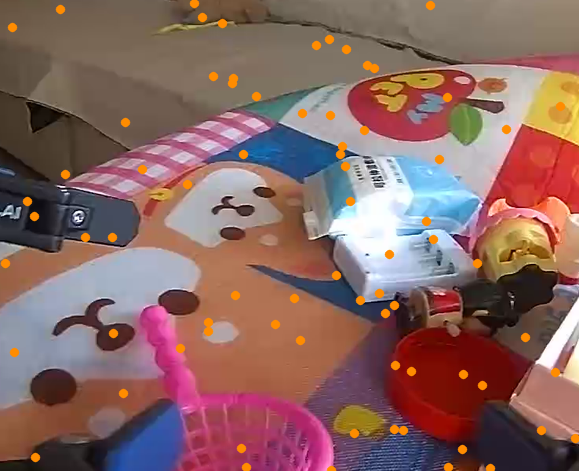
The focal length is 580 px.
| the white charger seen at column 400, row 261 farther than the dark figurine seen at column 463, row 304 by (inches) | 2.1 |
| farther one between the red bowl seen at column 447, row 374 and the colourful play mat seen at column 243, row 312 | colourful play mat |
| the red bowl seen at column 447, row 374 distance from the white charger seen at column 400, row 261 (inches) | 3.7 |
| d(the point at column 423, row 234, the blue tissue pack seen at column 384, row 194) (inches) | 1.6 |
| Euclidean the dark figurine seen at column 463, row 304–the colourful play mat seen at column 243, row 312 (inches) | 4.6 |
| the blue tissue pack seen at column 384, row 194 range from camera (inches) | 14.1 |
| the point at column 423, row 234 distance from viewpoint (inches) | 14.7 |
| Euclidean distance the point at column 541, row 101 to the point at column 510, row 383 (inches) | 12.9 |
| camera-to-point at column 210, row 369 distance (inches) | 10.7 |
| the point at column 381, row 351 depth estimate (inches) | 11.5 |
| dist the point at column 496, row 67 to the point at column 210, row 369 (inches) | 17.2 |
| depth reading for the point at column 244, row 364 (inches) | 10.9 |
